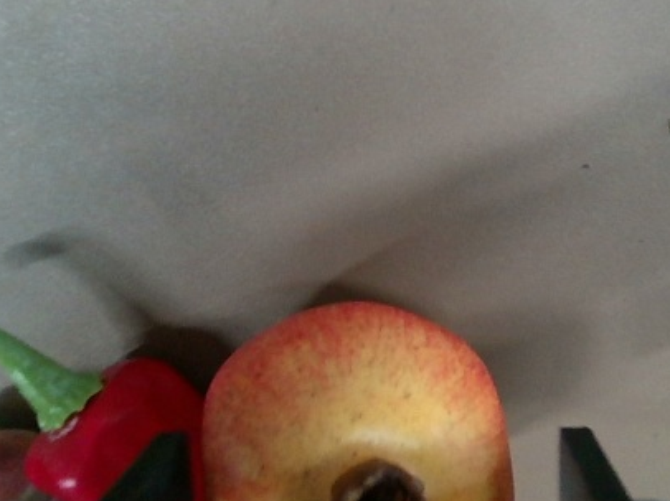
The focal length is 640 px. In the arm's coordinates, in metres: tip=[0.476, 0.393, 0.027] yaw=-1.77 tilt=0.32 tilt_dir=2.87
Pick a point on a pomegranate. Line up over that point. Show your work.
Pomegranate: at (357, 457)
Going straight down, the gripper lands at: (383, 368)
Offset right in the picture ~ 0.001 m
Offset up in the picture ~ 0.031 m (as if seen from straight overhead; perspective puts the point's pixel below the landing spot)
Picture right, in the arm's axes = (cos(yaw), sin(yaw)) = (cos(-1.77), sin(-1.77)) = (-0.198, -0.980)
Picture up, in the arm's axes = (-sin(yaw), cos(yaw)) = (0.980, -0.198)
Move = offset right * picture right + offset up * picture up = 0.001 * (-0.198, -0.980) + 0.031 * (0.980, -0.198) = (0.030, -0.007) m
Target = tip + move = (0.476, 0.393) + (0.030, -0.007) = (0.506, 0.386) m
Length of the move = sqrt(0.030**2 + (-0.007)**2) = 0.031 m
Lined up before the move (within 0.02 m)? 0.031 >= 0.02, so no
